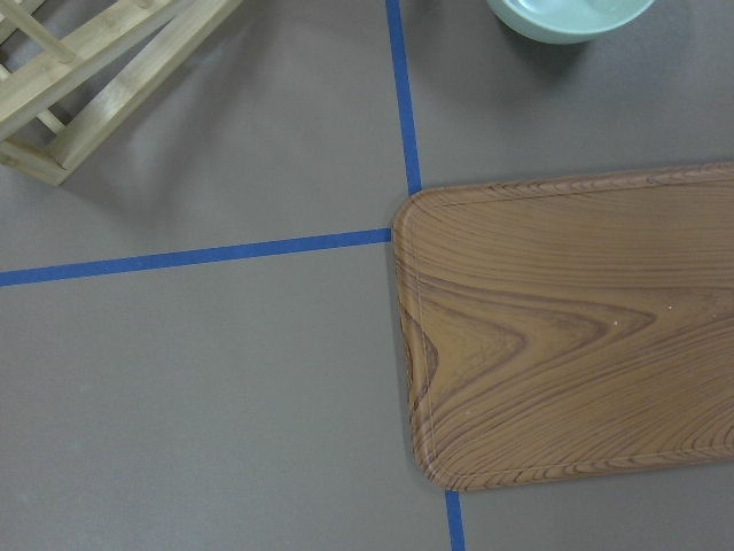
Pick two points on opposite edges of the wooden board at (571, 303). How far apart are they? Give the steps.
Actual size: about 21.3 cm
Edges: (561, 179), (587, 474)
Size in pixels = sqrt((587 - 561)^2 + (474 - 179)^2) = 296 px
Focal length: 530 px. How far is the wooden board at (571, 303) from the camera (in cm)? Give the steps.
Distance from the camera = focal length * actual size / size in pixels = 530 * 21.3 / 296 = 38.1 cm
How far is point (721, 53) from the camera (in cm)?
40.4
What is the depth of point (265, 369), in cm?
38.8
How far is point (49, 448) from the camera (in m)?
0.382
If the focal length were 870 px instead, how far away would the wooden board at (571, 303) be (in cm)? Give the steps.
Distance from the camera = focal length * actual size / size in pixels = 870 * 21.3 / 296 = 62.6 cm
